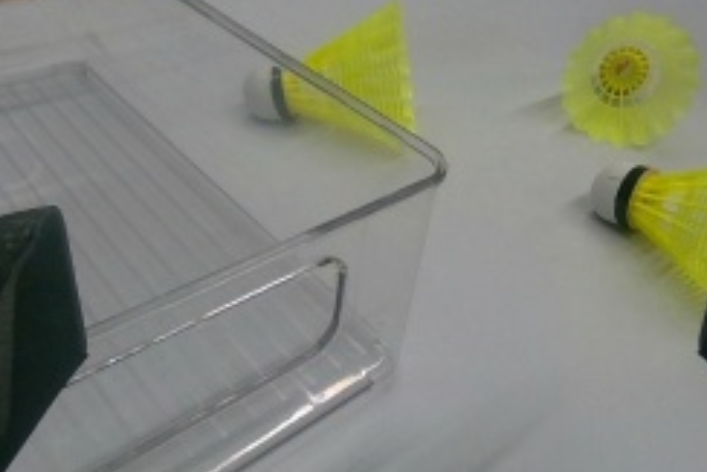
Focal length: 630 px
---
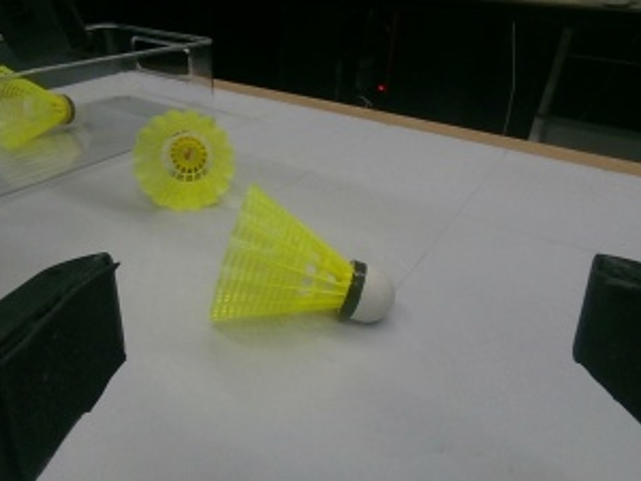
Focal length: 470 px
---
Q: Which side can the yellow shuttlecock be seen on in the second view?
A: left
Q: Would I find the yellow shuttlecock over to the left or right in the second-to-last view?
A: right
